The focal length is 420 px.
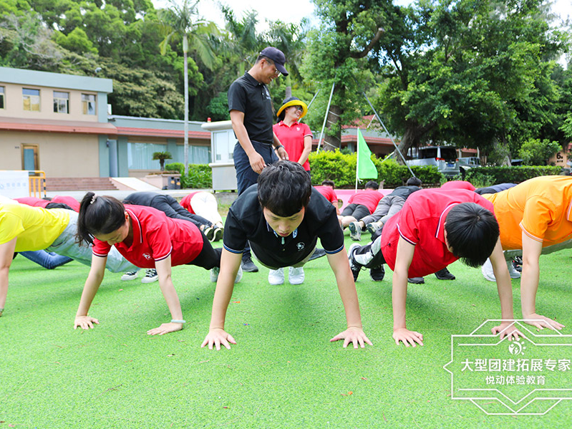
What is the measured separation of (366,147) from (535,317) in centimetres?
720

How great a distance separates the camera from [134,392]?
5.92ft

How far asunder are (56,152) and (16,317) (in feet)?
71.8

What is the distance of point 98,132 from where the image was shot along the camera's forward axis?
22.3m

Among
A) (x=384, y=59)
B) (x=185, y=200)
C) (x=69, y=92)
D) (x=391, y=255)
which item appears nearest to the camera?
(x=391, y=255)

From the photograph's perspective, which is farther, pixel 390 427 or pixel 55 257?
pixel 55 257

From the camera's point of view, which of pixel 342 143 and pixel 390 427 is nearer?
pixel 390 427

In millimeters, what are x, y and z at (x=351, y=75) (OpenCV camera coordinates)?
(2200, -4688, 14041)

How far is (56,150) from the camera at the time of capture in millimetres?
21787

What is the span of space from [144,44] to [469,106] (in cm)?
2465

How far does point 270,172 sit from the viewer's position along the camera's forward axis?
1.92m

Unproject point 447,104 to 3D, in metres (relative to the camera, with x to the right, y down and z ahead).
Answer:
(5.13, -3.48, 13.20)

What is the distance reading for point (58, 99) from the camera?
73.1 ft

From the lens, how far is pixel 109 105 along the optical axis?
2440cm

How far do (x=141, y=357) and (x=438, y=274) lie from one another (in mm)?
2673

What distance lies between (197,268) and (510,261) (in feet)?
10.2

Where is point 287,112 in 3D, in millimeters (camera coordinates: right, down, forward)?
(17, -1216, 4941)

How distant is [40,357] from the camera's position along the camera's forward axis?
221 centimetres

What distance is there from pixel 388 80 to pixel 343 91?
2.71 m

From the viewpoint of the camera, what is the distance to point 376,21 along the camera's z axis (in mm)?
14425

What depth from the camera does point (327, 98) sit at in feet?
49.5

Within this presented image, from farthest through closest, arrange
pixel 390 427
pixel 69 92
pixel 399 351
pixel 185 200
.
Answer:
pixel 69 92
pixel 185 200
pixel 399 351
pixel 390 427

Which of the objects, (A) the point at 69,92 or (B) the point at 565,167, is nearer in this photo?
(A) the point at 69,92
